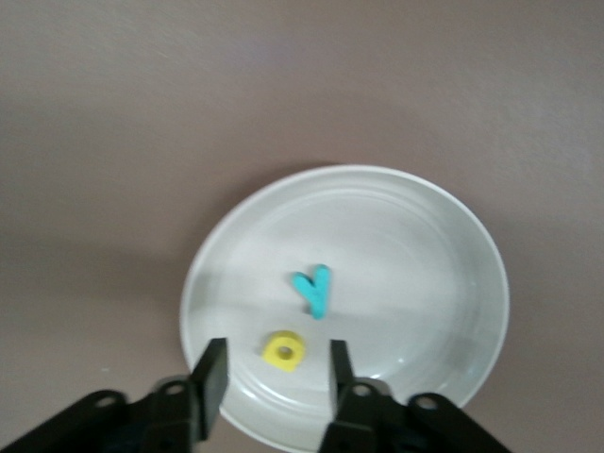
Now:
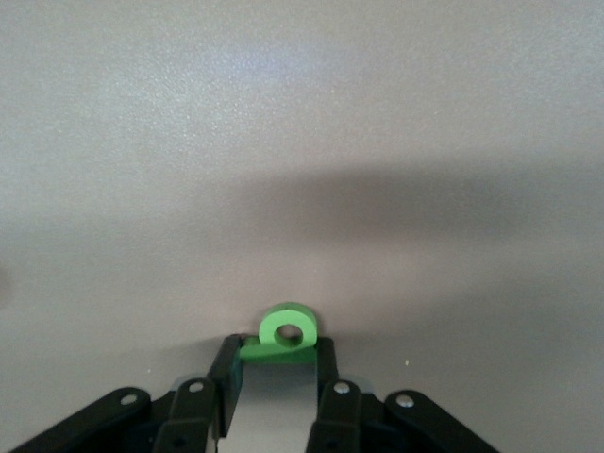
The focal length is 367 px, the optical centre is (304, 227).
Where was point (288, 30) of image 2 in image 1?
out of view
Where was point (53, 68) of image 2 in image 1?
out of view
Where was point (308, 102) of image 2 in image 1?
out of view
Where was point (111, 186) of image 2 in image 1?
out of view
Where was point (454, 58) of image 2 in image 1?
out of view
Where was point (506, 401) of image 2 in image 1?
out of view
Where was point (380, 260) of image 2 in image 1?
out of view
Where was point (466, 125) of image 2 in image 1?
out of view
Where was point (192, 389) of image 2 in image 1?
on the gripper
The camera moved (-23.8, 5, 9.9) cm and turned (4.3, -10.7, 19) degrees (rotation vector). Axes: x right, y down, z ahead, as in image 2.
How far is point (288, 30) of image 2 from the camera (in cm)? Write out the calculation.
Match in image 1: out of view, so can't triangulate
Depth: about 13.4 cm
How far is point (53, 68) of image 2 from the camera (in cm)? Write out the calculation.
Match in image 1: out of view, so can't triangulate
Depth: about 14.1 cm
